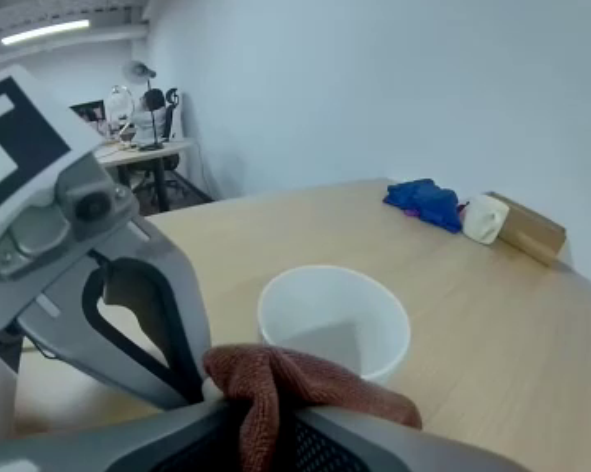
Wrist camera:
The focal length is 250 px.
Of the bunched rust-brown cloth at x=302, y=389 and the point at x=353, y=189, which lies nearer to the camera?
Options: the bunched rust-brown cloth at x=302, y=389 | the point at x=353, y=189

the bunched rust-brown cloth at x=302, y=389

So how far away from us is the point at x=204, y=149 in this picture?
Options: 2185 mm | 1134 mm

2185 mm

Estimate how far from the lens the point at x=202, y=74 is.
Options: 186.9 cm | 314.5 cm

186.9 cm

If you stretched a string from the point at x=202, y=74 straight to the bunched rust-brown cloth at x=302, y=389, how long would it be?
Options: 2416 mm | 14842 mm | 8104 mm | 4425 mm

2416 mm

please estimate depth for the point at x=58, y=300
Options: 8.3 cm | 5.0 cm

8.3 cm

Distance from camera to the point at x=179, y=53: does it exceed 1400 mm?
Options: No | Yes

Yes

